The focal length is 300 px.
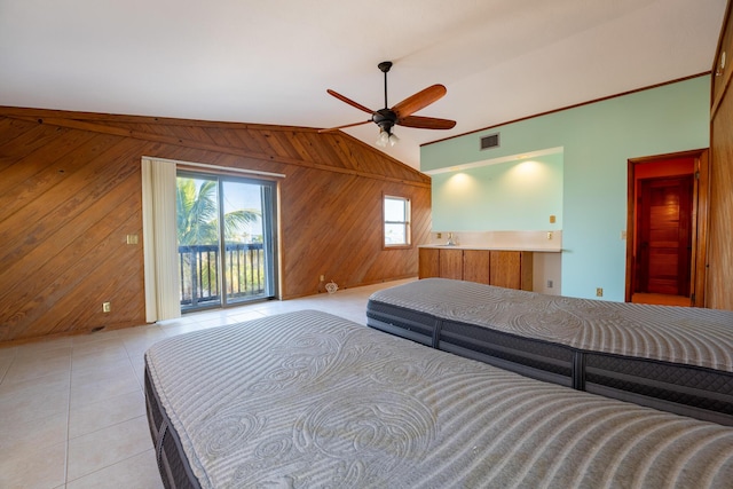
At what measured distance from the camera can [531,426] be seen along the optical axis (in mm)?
817

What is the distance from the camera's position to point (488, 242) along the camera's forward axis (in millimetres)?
5633

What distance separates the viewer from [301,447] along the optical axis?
78 centimetres

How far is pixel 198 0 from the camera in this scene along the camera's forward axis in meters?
2.11

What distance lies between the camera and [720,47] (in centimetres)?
287

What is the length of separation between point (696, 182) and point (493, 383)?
4.64m

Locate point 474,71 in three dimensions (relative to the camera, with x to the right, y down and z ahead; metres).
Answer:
(1.31, -2.09, 3.67)

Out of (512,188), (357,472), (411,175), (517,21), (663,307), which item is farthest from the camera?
(411,175)

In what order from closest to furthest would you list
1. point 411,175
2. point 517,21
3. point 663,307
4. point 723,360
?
point 723,360 → point 663,307 → point 517,21 → point 411,175

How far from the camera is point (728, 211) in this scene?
2.52 m

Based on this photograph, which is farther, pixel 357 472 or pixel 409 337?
pixel 409 337

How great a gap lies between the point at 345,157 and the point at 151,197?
353 cm

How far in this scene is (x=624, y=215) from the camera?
393 cm

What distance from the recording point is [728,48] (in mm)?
2455

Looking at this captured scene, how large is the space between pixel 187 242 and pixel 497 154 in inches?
201

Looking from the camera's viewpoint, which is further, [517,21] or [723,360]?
[517,21]

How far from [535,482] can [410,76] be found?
3.92 meters

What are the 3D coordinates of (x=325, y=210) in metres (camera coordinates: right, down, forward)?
(-0.80, -0.68, 5.98)

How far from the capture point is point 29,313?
3.44 m

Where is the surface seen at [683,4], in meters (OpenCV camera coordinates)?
(2.67, -2.03, 2.56)

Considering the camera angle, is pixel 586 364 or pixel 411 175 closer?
pixel 586 364

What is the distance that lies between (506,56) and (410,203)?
454 cm

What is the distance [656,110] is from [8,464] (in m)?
6.51
